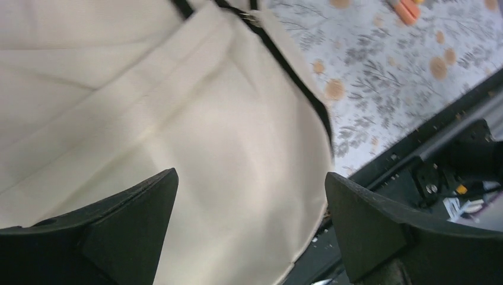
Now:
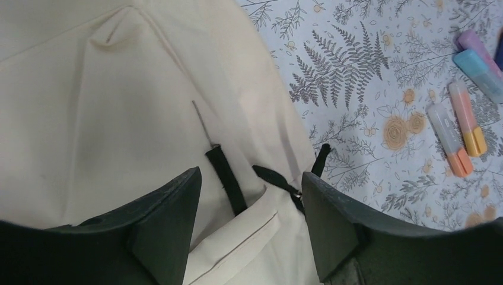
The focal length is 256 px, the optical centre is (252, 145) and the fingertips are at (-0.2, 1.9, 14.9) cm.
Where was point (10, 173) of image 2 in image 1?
out of view
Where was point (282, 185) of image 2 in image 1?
[221, 4]
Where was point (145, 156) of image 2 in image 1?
out of view
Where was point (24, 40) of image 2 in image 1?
out of view
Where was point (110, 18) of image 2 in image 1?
out of view
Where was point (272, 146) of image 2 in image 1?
out of view
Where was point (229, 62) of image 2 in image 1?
out of view
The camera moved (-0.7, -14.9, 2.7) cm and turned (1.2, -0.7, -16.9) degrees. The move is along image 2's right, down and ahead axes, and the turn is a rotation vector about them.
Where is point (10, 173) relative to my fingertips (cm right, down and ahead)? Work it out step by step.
In image 1: out of view, so can't triangulate
Depth ~ 14.2 cm
Right of the camera ~ -13.6 cm
Down from the camera ~ 1.6 cm
From the fingertips = (right, down, depth) - fingertips = (-13.6, 1.6, 14.2) - (-0.2, 1.9, 14.9) = (-13.4, -0.3, -0.7) cm
Between the fingers? no
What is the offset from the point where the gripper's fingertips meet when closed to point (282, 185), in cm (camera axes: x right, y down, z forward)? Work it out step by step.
In image 1: (221, 4)
Lens distortion: small
With the camera's turn undone = (221, 4) rotated by (-1.2, 0.7, 16.9) degrees = (265, 8)
Shift in y = 8 - 185 = -177 px
Pixels from centre = 8 - 145 = -137 px
Depth = (focal length * move down - pixels from centre * move ahead) / shift = (256 * (-14.9) - (-137) * 2.7) / (-177) = (-3814.4 - (-369.9)) / (-177) = -3444.5 / (-177) = 19.5 cm
Right of the camera = (x - centre x) * depth / focal length = (282 - 252) * 19.5 / 256 = 2.3 cm
Down from the camera = (y - centre y) * depth / focal length = (185 - 145) * 19.5 / 256 = 3.0 cm
From the fingertips = (right, down, depth) - fingertips = (2.3, 3.0, 19.5) - (-0.2, 1.9, 14.9) = (2.5, 1.1, 4.6) cm
Between the fingers? no
